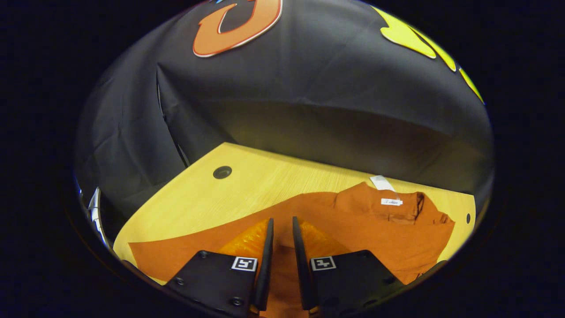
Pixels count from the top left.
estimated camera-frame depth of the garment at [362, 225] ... 184 mm
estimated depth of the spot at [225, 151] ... 442 mm
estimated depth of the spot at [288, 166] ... 365 mm
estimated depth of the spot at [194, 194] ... 288 mm
